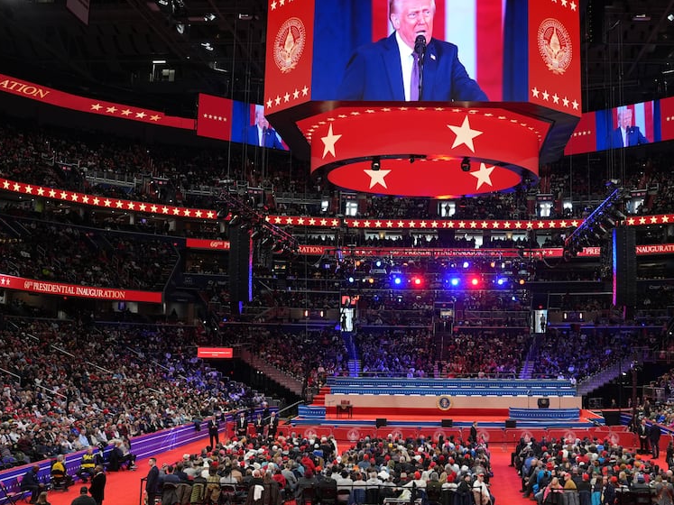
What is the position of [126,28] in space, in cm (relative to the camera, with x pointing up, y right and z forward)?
(945, -873, 3527)

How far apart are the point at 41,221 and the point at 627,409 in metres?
31.7

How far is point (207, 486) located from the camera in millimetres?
20784

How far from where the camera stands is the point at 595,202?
1641 inches

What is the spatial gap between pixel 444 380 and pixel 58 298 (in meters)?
21.4

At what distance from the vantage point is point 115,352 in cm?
3978

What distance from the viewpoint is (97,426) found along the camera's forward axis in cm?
2893

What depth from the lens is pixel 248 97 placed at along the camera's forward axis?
36039 mm

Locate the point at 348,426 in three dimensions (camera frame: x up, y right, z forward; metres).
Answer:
(-7.48, 0.56, 34.97)

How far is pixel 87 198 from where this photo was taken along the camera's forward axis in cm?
4286

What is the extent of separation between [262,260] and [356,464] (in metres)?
7.32

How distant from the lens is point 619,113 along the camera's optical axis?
1535 inches

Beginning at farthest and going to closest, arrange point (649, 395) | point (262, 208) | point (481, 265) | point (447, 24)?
point (481, 265)
point (649, 395)
point (262, 208)
point (447, 24)

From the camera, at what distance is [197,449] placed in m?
33.1

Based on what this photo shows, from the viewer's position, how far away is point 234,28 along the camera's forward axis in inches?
1132

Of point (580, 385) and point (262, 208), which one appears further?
point (580, 385)

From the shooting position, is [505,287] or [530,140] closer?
[530,140]

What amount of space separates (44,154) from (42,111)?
14.8 feet

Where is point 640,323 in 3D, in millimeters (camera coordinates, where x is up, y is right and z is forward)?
(-4109, 17512, 45115)

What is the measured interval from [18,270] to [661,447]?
95.7 feet

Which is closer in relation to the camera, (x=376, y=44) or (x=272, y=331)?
(x=376, y=44)

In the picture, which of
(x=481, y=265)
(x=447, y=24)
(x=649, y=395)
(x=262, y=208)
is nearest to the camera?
(x=447, y=24)

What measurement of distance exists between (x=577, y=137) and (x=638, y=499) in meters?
25.0
